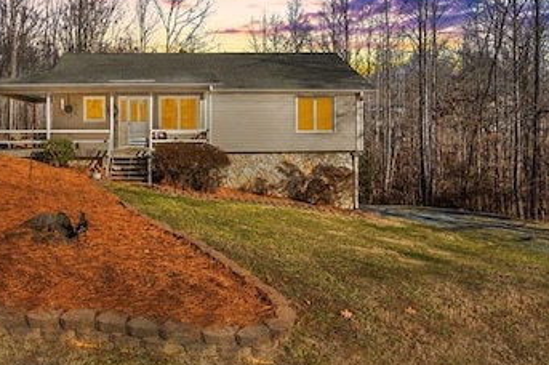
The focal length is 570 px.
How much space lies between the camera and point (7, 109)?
3340 centimetres

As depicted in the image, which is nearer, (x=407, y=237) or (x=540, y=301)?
(x=540, y=301)

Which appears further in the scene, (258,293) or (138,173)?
(138,173)

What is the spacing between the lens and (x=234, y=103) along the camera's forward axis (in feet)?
63.5

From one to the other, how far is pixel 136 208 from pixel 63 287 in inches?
183

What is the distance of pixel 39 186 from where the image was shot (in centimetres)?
958

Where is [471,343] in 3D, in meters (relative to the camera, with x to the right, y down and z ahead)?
(1.86, 1.54, 6.06)

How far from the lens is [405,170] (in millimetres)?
37353

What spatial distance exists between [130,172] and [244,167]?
161 inches

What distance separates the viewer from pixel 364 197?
31.3 meters

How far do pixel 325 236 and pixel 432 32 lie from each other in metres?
25.9

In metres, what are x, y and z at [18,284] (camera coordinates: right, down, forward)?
(-2.39, 0.96, 5.09)

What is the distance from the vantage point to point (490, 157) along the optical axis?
110ft

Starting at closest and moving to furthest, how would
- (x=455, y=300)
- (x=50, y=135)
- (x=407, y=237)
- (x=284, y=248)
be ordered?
(x=455, y=300)
(x=284, y=248)
(x=407, y=237)
(x=50, y=135)

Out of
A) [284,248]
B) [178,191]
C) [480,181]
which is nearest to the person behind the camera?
[284,248]

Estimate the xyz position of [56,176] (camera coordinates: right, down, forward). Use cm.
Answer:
(-455, -10, 1138)

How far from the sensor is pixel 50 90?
58.8ft

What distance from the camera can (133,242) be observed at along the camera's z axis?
273 inches

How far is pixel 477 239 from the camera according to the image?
13.4 metres

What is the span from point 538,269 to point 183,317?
22.5 feet

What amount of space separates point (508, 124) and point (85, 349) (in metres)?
29.3

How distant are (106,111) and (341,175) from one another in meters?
8.77

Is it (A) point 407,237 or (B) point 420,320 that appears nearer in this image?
(B) point 420,320
